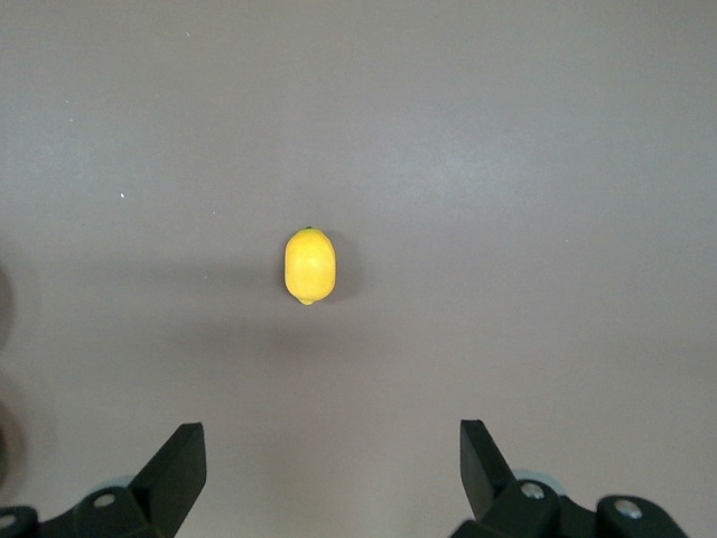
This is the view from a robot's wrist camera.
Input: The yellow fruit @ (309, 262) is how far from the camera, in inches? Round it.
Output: 19 inches
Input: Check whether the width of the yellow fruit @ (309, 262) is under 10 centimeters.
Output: yes
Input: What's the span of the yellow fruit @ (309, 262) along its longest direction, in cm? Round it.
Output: 9 centimeters
